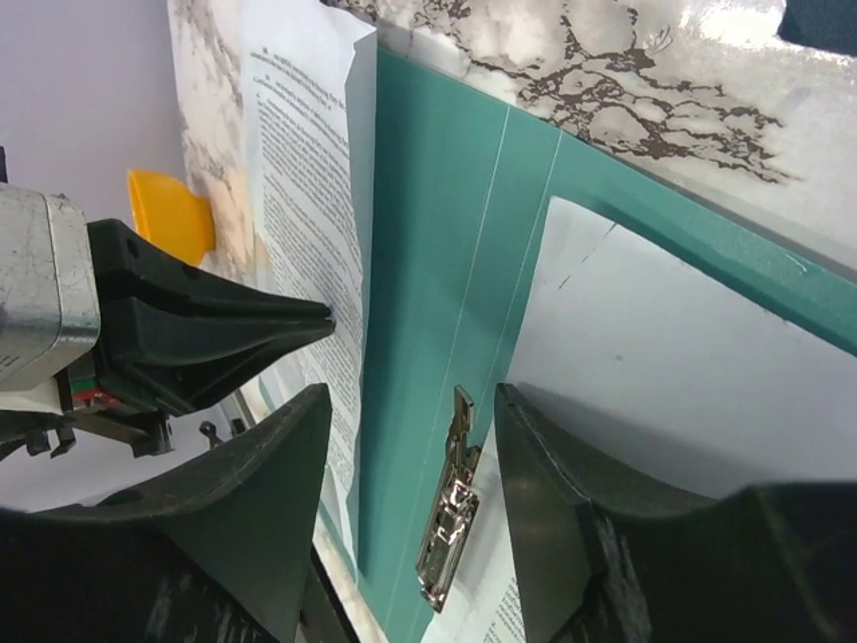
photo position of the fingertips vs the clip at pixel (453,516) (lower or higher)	higher
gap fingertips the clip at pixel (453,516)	63 millimetres
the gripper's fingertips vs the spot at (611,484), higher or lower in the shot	higher
